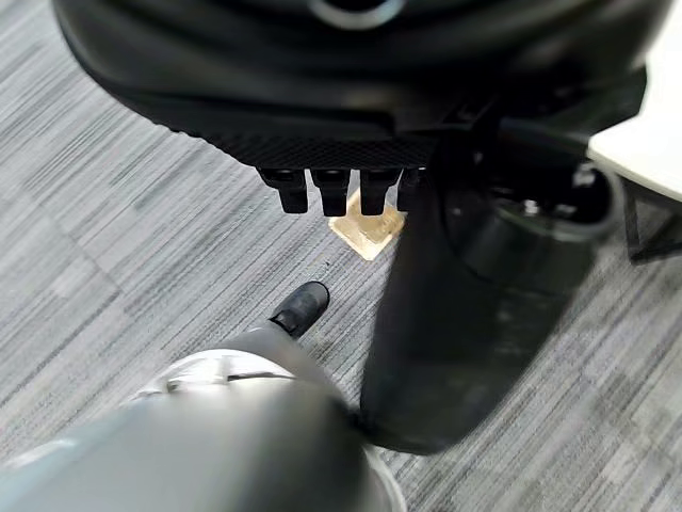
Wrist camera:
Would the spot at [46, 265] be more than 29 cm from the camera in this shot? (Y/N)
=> Y
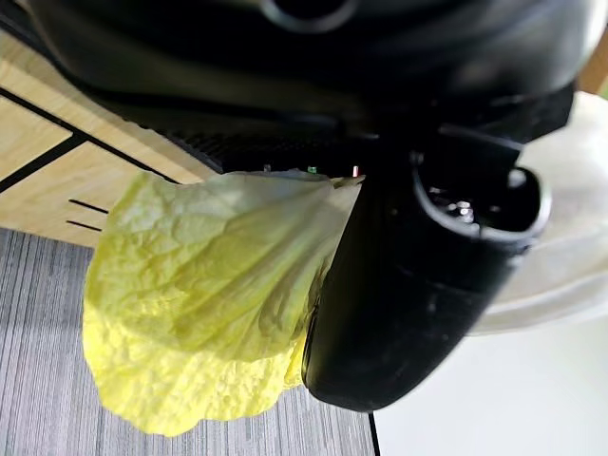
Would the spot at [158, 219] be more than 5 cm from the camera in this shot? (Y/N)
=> Y
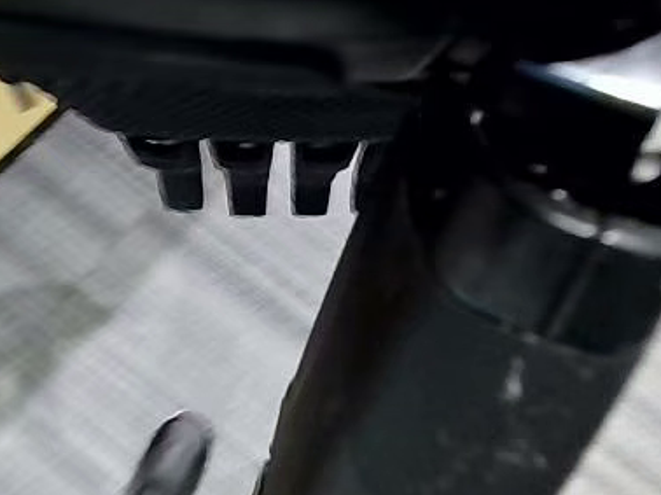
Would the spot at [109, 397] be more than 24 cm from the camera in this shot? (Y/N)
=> Y
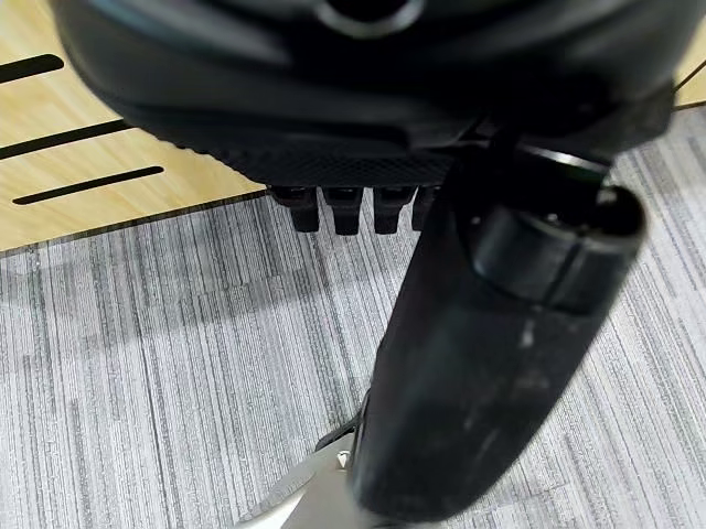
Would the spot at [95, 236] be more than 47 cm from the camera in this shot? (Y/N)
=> Y
